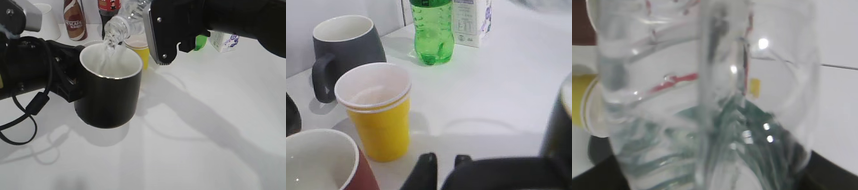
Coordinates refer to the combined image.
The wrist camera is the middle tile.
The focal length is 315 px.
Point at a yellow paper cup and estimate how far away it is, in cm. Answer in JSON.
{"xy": [376, 113], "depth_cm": 27.8}
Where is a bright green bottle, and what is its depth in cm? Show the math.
Pixel: (432, 10)
Edges: (410, 7), (452, 6)
Span in the image = sqrt((452 - 410)^2 + (7 - 6)^2) = 42 px
True span: about 5.7 cm
Depth = focal length * true span / span in the image = 315 * 5.7 / 42 = 42.8 cm
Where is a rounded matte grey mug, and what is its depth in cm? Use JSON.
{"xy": [346, 52], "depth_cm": 38.2}
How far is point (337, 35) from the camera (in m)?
0.43
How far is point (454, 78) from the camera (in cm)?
44.5
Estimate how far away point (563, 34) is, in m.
0.53
